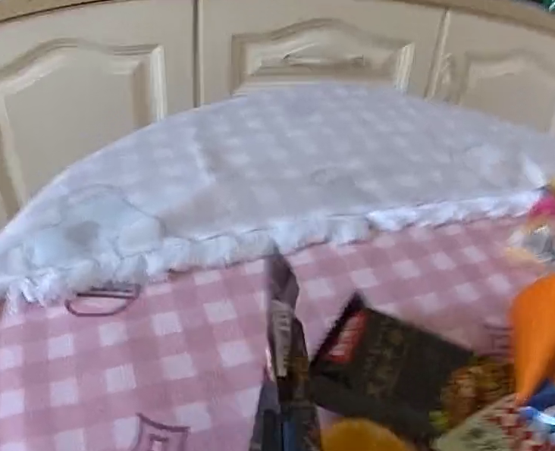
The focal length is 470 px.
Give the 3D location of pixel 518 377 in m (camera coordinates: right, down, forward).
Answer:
(0.096, 0.057, 0.160)

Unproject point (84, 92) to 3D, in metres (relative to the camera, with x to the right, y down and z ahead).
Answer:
(-0.289, -0.212, 0.652)

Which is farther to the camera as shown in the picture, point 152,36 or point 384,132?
point 152,36

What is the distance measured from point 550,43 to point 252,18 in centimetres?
58.3

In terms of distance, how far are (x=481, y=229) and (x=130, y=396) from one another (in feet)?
0.71

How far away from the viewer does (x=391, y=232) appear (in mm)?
256

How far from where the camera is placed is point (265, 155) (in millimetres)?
310

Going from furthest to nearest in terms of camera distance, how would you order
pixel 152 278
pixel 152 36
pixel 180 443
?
pixel 152 36
pixel 152 278
pixel 180 443

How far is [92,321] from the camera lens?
19.1 cm

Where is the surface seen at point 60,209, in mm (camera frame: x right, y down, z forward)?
(-127, -13, 255)

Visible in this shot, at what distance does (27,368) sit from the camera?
169mm

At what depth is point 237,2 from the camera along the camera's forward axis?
62.9 cm

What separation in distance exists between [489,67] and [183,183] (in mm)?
733

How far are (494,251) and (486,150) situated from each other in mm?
133

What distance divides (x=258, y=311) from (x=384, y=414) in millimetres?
72

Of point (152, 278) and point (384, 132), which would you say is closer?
point (152, 278)

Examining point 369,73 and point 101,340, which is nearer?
point 101,340

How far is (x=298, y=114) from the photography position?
1.206ft

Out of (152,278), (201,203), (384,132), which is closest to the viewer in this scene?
(152,278)

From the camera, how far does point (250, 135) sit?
33.2 cm

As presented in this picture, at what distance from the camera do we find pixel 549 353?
0.15m

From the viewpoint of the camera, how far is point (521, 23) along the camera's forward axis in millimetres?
732

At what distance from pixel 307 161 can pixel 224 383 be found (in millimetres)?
176
